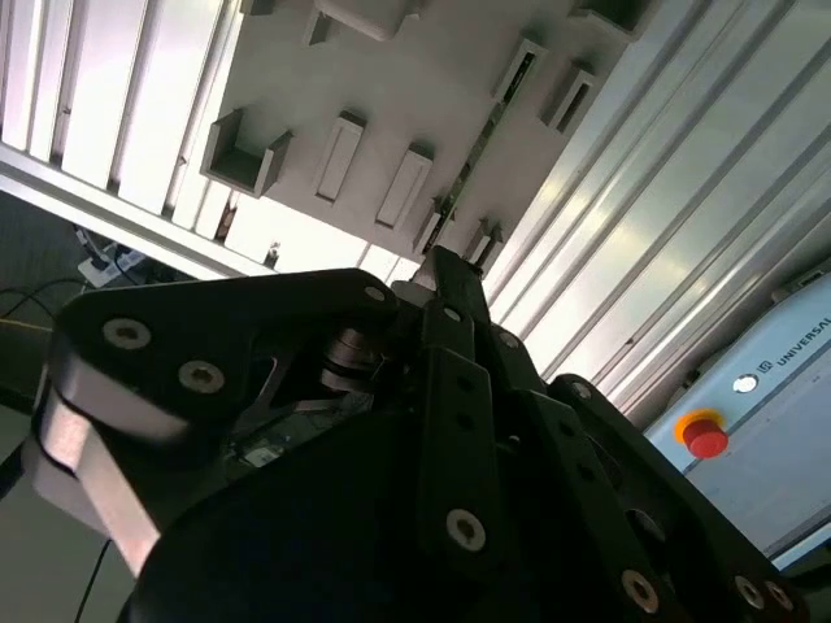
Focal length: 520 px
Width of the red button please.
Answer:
27 millimeters
